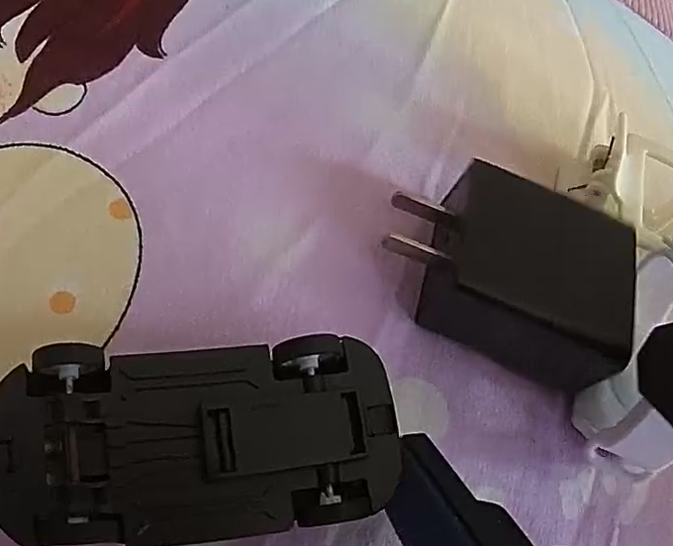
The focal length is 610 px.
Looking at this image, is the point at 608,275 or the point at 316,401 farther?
the point at 608,275

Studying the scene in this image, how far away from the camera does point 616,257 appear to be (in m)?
0.137

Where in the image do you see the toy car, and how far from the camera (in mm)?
(185, 447), 97 mm

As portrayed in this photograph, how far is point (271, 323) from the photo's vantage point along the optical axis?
13.2 centimetres

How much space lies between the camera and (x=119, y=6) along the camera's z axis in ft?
0.497

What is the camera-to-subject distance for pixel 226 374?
104mm

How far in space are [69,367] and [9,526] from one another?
0.030 m

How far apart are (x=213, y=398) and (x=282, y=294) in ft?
0.129

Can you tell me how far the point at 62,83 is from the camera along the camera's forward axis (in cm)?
13.5

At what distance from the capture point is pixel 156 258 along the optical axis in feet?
0.419

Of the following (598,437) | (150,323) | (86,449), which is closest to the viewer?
(86,449)

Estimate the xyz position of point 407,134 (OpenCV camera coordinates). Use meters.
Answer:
(0.021, -0.039, 0.170)

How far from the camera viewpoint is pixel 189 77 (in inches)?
5.89

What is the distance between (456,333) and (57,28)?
0.422ft

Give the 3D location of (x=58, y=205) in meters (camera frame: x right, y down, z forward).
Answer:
(-0.061, -0.015, 0.124)

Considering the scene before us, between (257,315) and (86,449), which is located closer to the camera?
(86,449)

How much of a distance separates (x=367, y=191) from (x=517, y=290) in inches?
1.87

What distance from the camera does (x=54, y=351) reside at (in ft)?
0.315

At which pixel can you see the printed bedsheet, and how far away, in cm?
[57,229], 12.2 cm
